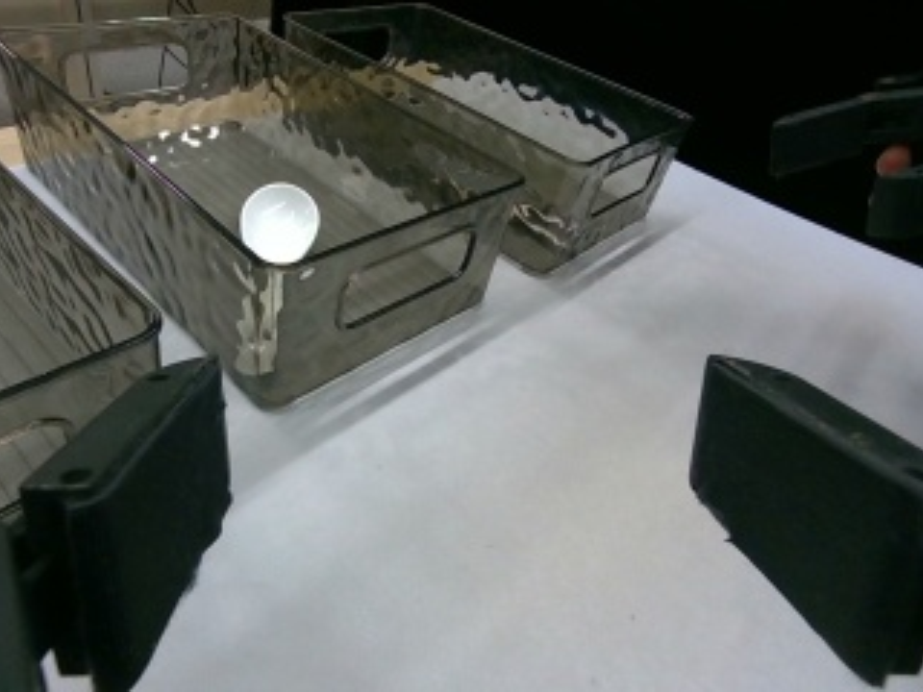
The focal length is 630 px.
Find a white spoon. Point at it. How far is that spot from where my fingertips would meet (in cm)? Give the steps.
Where the fingertips would meet: at (465, 387), depth ≈ 11.4 cm
White spoon: at (281, 220), depth ≈ 34.6 cm
Ahead = object depth − fingertip depth = 34.6 − 11.4 = 23.2 cm
Right of the fingertips ≈ -8.2 cm
Down from the fingertips ≈ -7.7 cm
Straight-line distance = √(ahead² + right² + down²) = √(23.2² + (-8.2)² + (-7.7)²) = 25.8 cm
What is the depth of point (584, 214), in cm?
37.5
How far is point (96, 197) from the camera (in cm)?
31.0
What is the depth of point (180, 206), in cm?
24.7
